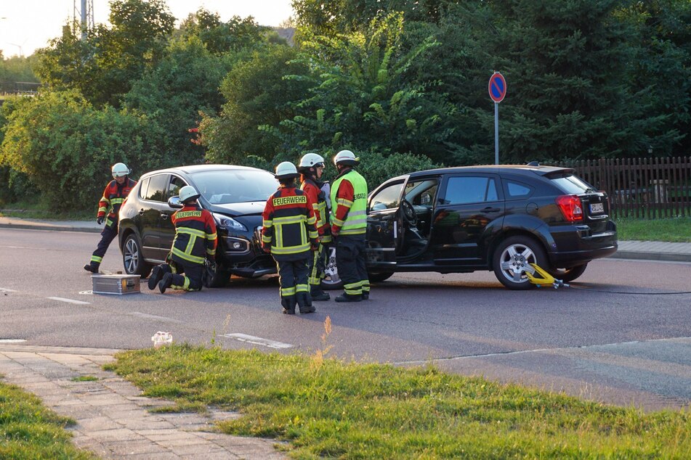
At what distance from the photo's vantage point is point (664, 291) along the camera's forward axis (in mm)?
11578

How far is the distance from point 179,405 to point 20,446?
51.0 inches

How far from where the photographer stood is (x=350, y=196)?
1138 centimetres

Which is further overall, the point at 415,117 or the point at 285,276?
the point at 415,117

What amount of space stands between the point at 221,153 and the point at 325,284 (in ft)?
53.8

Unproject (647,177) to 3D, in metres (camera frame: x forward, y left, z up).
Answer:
(20.97, -6.79, 1.19)

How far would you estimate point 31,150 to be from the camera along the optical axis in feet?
111

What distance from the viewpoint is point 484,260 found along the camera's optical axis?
12.0 m

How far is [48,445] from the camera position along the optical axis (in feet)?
15.9

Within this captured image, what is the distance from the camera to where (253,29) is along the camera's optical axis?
50375mm

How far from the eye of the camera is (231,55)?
131 ft

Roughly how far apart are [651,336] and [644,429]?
369cm

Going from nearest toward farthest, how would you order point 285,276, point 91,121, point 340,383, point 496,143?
point 340,383, point 285,276, point 496,143, point 91,121

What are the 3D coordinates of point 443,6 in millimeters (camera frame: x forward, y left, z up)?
(36406, -3837, 8769)

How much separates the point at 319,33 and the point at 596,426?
1607 inches

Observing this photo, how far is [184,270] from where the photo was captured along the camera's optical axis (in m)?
12.9

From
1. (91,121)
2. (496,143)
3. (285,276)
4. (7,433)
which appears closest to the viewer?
(7,433)

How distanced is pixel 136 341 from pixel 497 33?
19.3m

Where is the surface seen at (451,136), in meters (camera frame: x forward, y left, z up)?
(26.17, -2.98, 2.65)

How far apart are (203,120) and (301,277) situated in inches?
810

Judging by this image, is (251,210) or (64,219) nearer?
(251,210)

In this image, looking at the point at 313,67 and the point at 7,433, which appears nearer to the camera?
the point at 7,433

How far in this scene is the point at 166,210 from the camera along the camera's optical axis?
14023 millimetres
